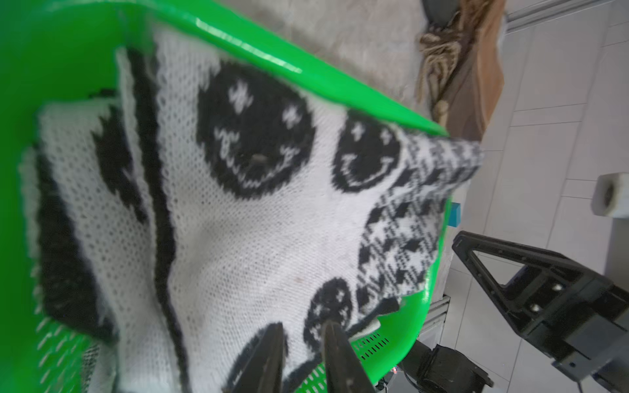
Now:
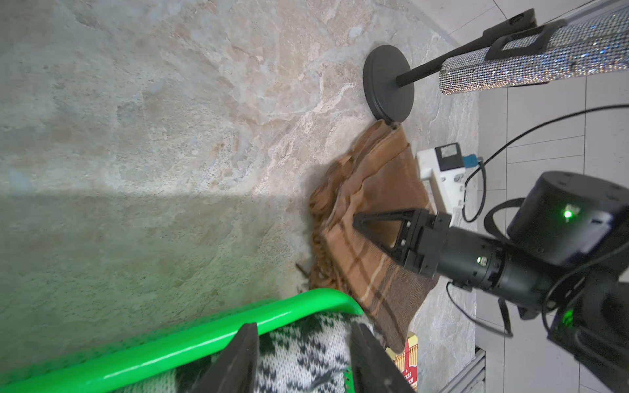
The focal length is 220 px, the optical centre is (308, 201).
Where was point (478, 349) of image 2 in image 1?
[444, 294]
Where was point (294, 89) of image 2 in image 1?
out of view
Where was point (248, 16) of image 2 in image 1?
out of view
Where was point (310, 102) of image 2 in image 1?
out of view
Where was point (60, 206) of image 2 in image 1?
out of view
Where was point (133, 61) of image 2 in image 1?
out of view
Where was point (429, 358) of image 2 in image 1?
hidden
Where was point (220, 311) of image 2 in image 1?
hidden
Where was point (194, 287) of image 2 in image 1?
hidden
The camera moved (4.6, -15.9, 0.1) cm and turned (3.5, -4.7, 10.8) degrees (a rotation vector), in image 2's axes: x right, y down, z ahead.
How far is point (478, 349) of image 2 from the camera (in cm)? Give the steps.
In image 1: (444, 294)
Lens distortion: small, but non-square pixels can throw off triangulation
Estimated depth ≈ 60.4 cm
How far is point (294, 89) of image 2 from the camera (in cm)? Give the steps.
In image 1: out of view, so can't triangulate
Estimated depth ≈ 25.8 cm
